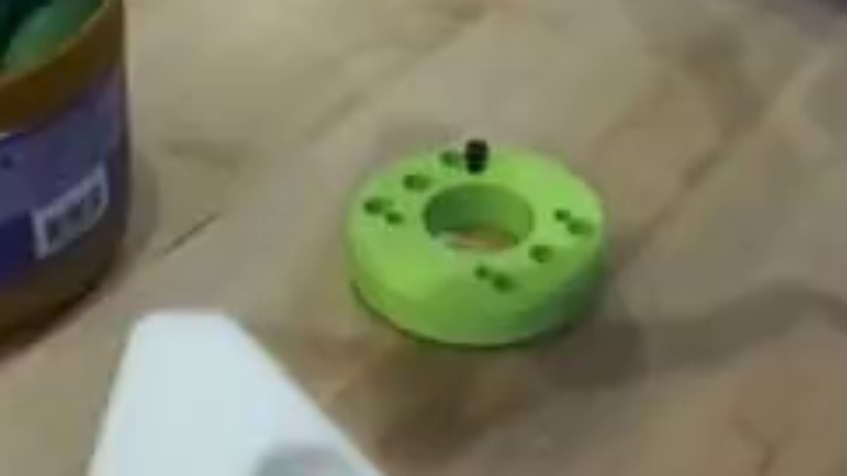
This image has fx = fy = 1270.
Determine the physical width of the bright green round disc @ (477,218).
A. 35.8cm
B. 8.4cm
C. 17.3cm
B
